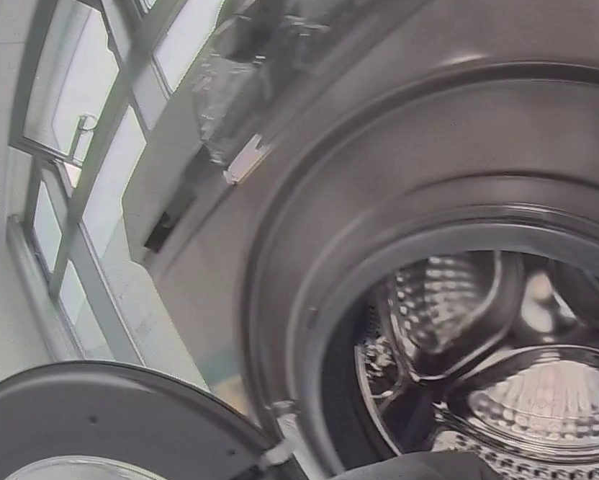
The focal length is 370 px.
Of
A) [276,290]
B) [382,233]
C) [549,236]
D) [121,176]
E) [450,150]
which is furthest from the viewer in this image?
[121,176]

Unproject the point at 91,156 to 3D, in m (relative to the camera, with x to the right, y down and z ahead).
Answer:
(-1.307, -0.554, 2.315)

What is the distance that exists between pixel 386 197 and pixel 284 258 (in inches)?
3.83

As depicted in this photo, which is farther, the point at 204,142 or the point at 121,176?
the point at 121,176

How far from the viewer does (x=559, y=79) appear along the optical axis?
13.7 cm

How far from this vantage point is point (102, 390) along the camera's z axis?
30.2cm

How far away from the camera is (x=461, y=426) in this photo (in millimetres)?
498

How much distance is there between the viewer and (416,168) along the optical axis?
0.653 ft

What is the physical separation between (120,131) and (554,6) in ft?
7.521

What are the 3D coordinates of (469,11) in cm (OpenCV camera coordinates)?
(7.2, -11.0, 15.5)

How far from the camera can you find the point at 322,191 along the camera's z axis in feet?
0.801

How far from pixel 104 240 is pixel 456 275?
2.545 m

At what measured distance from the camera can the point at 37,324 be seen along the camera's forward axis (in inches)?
132.12

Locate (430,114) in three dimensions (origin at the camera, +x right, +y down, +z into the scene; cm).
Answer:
(6.4, -6.6, 18.4)

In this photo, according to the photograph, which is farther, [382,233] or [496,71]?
[382,233]

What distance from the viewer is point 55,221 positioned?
302.8 centimetres

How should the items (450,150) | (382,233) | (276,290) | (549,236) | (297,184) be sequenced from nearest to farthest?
(549,236)
(450,150)
(382,233)
(297,184)
(276,290)

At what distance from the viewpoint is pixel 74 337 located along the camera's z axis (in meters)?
3.448

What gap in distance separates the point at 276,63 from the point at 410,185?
11.3cm

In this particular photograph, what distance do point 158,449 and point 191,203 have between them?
0.214 metres

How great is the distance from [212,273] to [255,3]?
21.3cm

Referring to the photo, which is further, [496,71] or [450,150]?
[450,150]

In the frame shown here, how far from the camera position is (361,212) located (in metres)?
0.229
